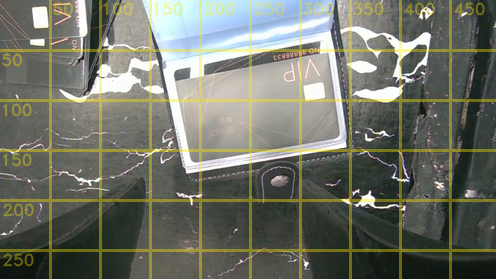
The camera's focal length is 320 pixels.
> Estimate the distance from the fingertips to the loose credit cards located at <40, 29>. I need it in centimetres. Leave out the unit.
13
